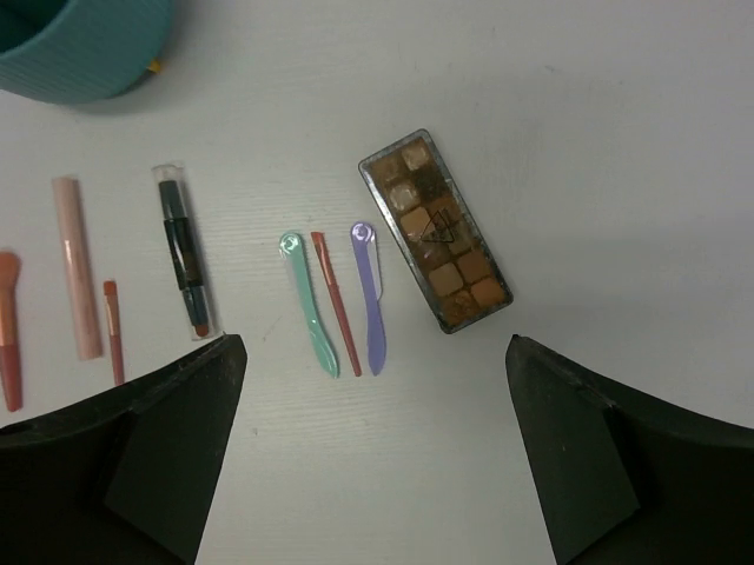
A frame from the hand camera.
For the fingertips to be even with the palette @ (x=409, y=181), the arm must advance 16.9 centimeters.
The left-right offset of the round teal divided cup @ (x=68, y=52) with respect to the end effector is 16.4 centimeters left.
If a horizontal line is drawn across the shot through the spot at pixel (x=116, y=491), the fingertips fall above it.
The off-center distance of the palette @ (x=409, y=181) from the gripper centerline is 2.3 centimeters right.
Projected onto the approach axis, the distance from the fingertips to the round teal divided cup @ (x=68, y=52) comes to 17.0 centimeters.
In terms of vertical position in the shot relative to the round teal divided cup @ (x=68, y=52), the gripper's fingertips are further down.
